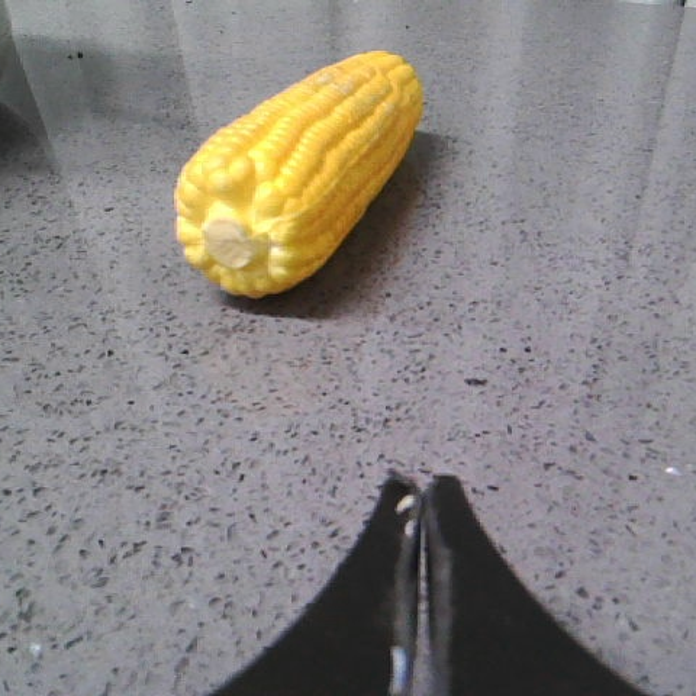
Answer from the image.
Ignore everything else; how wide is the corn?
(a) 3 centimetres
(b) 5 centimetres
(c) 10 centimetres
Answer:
(b) 5 centimetres
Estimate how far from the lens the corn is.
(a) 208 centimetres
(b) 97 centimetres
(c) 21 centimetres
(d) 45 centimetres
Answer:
(c) 21 centimetres
